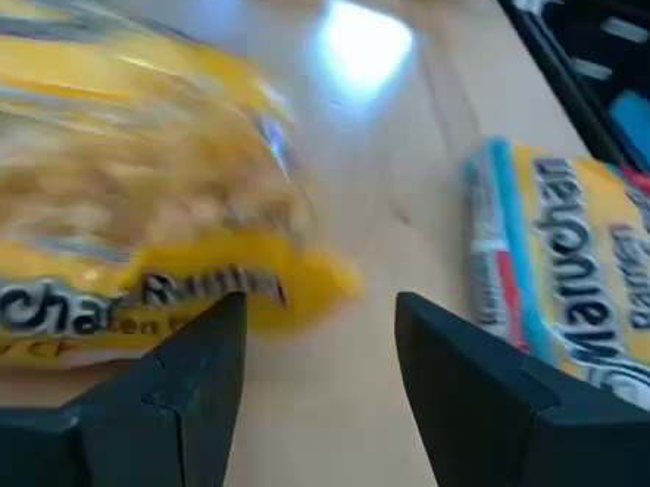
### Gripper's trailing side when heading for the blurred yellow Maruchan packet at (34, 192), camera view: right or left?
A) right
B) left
A

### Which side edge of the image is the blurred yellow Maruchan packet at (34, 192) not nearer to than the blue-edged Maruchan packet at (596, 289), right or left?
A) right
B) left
A

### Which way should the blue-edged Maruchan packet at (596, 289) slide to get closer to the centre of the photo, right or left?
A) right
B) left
B

